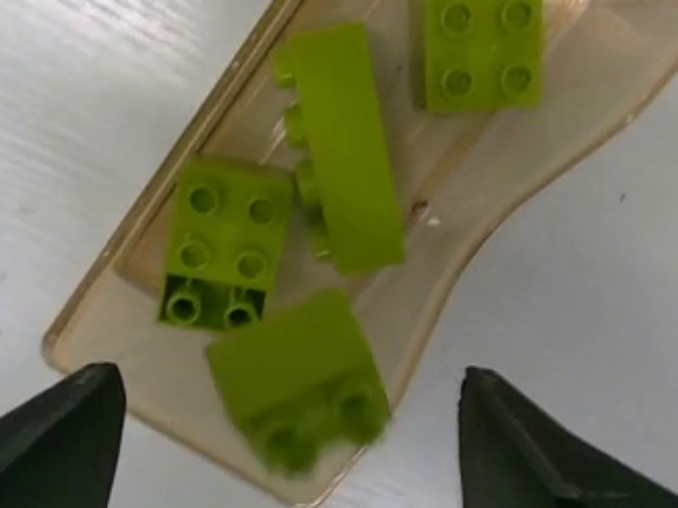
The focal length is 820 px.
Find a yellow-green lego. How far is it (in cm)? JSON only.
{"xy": [335, 124], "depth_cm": 20.6}
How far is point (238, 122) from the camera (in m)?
0.24
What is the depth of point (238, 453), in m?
0.27
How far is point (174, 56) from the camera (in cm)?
23.0
